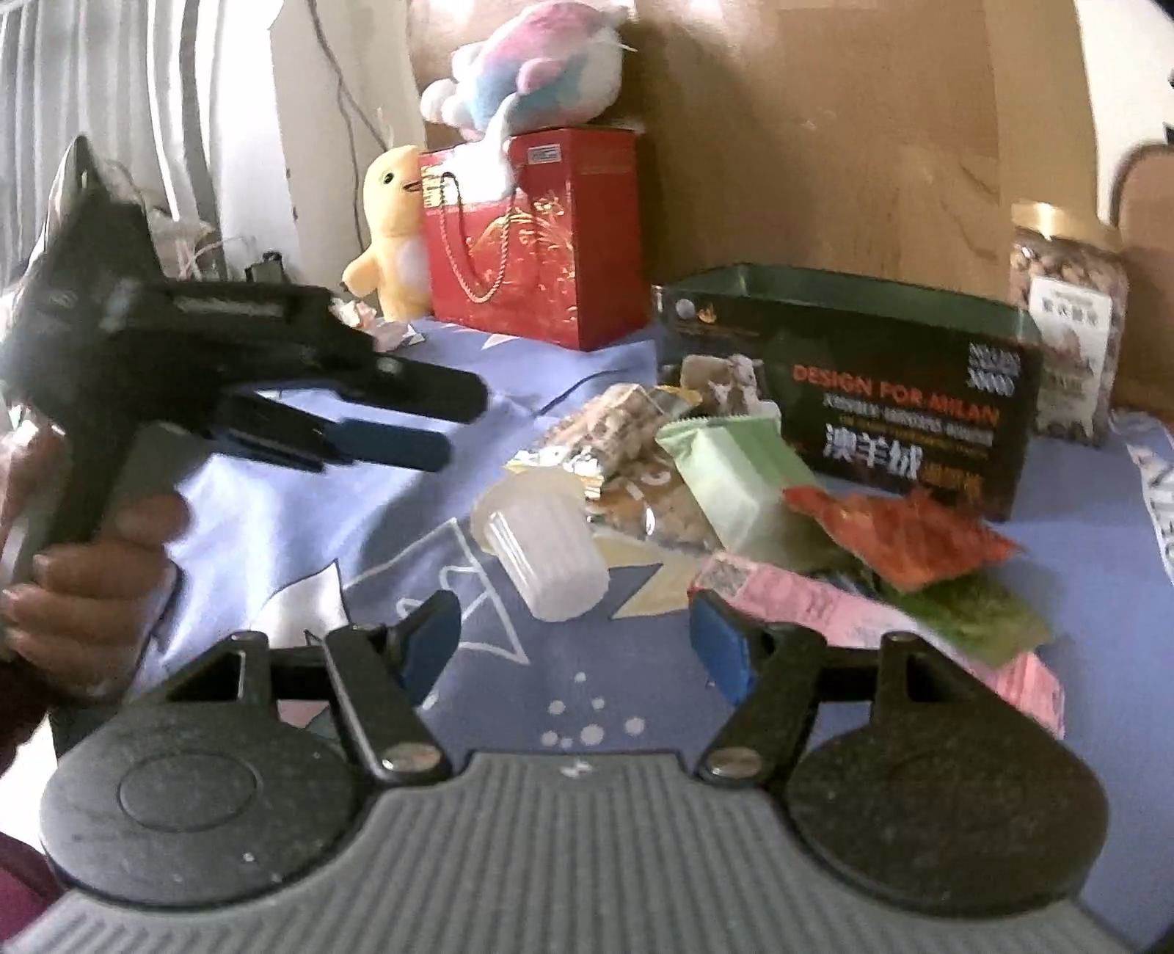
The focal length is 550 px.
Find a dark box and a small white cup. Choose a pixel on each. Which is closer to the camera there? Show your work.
Dark box: pixel (899, 385), depth ~ 20.5 cm
Small white cup: pixel (532, 518), depth ~ 17.8 cm
Comparison: 17.8 < 20.5
Closer: small white cup
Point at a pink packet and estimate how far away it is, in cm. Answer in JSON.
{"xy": [772, 594], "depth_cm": 15.6}
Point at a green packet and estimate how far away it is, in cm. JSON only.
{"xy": [735, 465], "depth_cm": 20.8}
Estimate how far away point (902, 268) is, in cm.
36.8
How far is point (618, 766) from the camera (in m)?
0.06
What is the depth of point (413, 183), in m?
0.50
